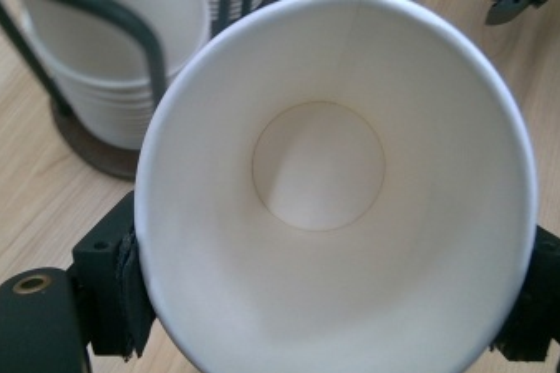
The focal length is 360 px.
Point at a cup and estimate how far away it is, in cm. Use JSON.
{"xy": [328, 166], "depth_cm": 12.9}
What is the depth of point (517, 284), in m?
0.067
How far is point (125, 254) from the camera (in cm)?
6.8
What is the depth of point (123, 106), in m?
0.160
